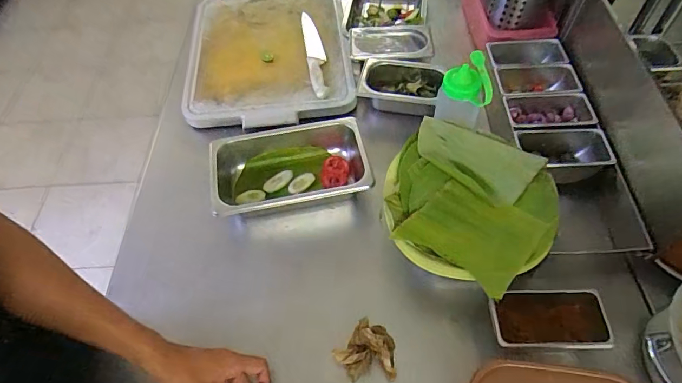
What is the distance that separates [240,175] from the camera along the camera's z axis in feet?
2.552

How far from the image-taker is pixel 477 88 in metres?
0.610

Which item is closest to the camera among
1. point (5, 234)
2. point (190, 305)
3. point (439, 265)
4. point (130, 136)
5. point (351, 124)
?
point (5, 234)

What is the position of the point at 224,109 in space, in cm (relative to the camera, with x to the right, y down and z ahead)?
(-22.7, -16.1, 82.9)

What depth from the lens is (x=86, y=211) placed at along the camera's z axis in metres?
1.712

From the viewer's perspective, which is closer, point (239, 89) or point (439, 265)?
point (439, 265)

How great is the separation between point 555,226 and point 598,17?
1.449 ft

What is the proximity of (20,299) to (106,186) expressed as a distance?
4.738 feet

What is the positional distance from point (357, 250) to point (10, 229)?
1.433 feet

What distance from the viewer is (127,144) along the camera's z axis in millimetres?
2188

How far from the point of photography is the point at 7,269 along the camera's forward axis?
432 mm

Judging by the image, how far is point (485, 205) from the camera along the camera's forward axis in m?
0.598

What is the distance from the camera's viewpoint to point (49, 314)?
17.72 inches

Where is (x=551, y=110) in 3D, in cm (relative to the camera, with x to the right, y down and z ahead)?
(36.3, -14.0, 73.5)

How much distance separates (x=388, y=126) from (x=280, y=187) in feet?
0.808

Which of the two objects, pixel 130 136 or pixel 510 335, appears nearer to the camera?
pixel 510 335

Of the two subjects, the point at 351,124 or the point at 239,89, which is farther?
the point at 239,89

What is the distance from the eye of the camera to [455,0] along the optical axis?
1027mm

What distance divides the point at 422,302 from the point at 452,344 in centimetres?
6.9

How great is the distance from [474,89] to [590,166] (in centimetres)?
21.8

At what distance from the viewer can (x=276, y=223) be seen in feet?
2.388

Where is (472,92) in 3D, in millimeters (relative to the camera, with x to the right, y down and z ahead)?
(191, -144, 619)

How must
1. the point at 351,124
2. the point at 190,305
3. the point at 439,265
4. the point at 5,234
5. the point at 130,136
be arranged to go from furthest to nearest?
the point at 130,136 → the point at 351,124 → the point at 190,305 → the point at 439,265 → the point at 5,234
